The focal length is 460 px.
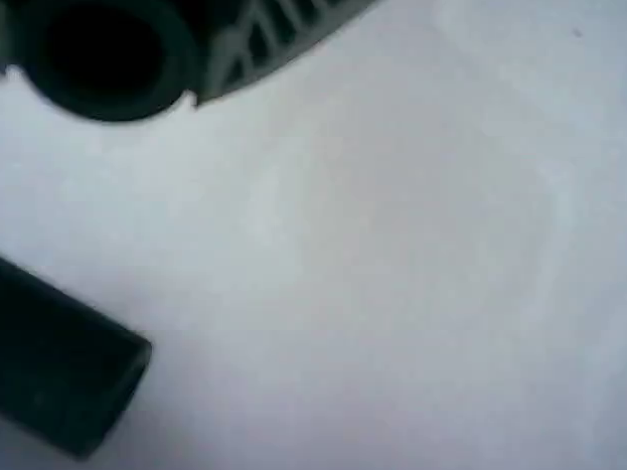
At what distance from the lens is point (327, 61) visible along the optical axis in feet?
0.527

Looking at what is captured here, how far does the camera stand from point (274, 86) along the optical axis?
0.164 m

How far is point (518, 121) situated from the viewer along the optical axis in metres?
0.169

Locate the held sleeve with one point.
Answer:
(110, 58)

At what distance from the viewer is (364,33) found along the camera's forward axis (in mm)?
156

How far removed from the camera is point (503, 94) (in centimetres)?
16.4
